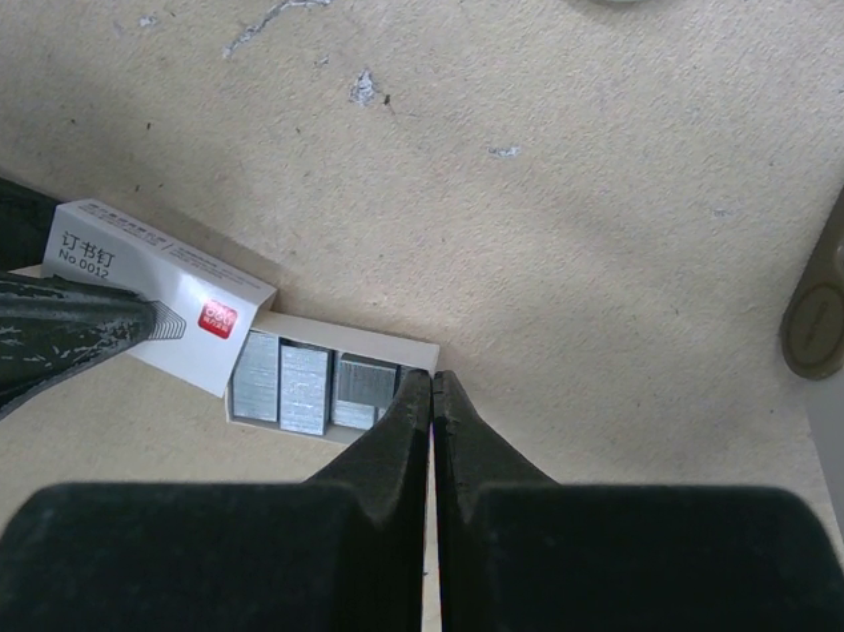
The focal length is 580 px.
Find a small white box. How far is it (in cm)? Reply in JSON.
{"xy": [108, 252], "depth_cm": 14.0}
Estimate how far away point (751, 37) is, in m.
0.127
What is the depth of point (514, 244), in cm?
14.8
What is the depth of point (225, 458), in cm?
18.0
